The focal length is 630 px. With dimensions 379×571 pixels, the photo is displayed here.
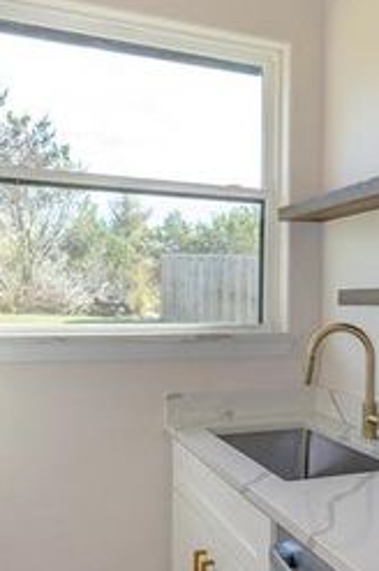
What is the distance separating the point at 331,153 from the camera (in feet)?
7.65

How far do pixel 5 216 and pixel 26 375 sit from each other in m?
0.52

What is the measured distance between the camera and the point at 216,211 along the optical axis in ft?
7.70

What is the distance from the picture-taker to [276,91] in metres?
2.43

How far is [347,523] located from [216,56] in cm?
179

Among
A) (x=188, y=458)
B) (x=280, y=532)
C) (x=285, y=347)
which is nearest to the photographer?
(x=280, y=532)

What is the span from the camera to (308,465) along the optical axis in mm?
2090

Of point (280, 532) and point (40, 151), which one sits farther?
point (40, 151)

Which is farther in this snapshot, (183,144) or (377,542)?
(183,144)

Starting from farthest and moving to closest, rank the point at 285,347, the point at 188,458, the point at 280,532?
the point at 285,347 → the point at 188,458 → the point at 280,532

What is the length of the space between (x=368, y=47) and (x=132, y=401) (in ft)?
4.75

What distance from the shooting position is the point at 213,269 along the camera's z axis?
91.5 inches

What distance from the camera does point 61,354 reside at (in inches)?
82.6

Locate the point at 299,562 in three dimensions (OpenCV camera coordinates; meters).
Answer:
(0.22, 0.55, 1.20)

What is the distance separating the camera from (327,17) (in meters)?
2.39

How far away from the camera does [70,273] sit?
2.17m

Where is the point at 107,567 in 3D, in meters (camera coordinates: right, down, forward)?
(-0.27, 0.95, 2.14)

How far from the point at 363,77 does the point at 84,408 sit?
1468 mm

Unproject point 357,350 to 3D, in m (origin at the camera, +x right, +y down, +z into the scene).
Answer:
(0.58, 0.23, 2.10)

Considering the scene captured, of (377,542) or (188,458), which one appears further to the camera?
(188,458)

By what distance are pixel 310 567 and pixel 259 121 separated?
5.66 feet

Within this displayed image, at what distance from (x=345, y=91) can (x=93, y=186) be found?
0.96 meters

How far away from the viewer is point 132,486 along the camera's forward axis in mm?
2170
